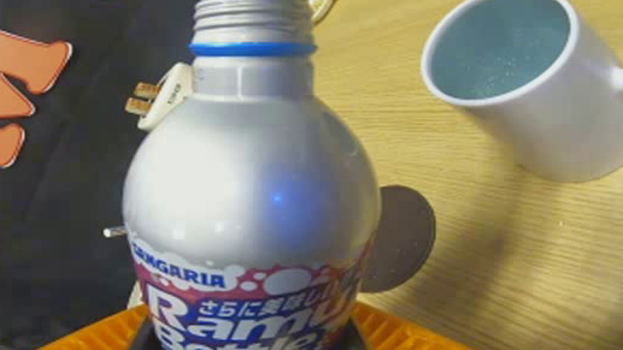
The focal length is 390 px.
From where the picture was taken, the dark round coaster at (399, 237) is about 22 cm away.
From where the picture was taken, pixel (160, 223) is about 8 cm away.
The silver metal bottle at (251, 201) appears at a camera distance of 8 cm.
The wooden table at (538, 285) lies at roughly 14 cm from the camera.
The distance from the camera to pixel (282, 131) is 9 cm.
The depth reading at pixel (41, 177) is 57 cm.
